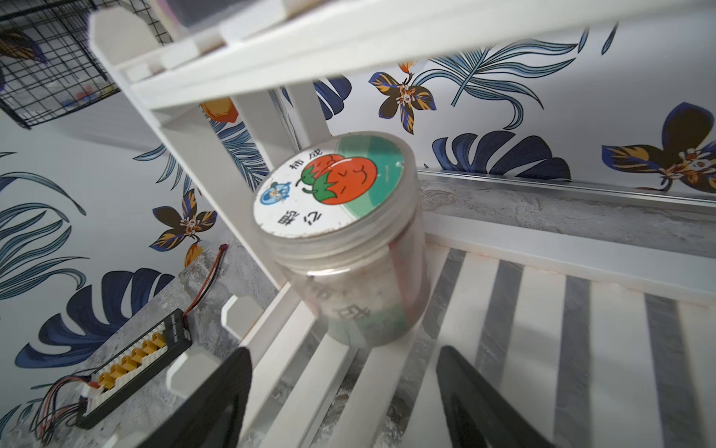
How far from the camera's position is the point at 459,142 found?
426mm

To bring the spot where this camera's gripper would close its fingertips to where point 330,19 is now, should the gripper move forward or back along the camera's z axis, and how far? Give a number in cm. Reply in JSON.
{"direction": "back", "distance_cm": 5.3}

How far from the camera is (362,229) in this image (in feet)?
0.320

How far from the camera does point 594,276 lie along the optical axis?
5.21 inches

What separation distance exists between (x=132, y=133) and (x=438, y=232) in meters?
0.520

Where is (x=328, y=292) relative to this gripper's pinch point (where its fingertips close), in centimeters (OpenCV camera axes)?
(-0.9, -1.9, 2.1)

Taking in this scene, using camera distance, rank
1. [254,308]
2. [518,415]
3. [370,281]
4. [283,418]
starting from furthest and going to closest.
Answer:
1. [254,308]
2. [283,418]
3. [370,281]
4. [518,415]

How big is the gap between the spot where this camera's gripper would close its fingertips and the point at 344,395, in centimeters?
5.8

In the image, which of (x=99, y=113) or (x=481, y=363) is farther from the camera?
(x=99, y=113)

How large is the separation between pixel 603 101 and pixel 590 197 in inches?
4.28

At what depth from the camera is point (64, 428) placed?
31.5 centimetres

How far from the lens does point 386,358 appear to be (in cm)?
14.1

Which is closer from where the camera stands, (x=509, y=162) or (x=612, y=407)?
(x=612, y=407)

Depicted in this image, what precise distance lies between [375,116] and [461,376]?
1.541 feet

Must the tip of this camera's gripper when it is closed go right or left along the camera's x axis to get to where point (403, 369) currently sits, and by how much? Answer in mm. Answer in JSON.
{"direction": "right", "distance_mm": 30}

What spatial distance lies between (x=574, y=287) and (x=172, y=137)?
21.1cm

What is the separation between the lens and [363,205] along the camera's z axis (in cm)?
10.0

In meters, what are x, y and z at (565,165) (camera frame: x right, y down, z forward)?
(0.315, -0.072, 0.359)

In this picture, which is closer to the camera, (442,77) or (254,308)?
(254,308)

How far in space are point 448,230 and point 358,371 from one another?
0.343ft

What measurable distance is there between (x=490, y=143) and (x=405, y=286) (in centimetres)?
36.6

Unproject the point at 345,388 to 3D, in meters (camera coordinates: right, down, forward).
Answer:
(-0.001, 0.089, 0.140)

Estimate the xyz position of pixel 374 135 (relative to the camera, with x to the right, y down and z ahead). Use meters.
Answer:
(0.015, -0.042, 0.136)

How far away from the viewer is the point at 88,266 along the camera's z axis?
41.7 centimetres

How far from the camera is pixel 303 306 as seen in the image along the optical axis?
0.588 ft

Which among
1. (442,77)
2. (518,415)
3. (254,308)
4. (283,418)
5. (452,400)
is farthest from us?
(442,77)

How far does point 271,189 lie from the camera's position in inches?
5.13
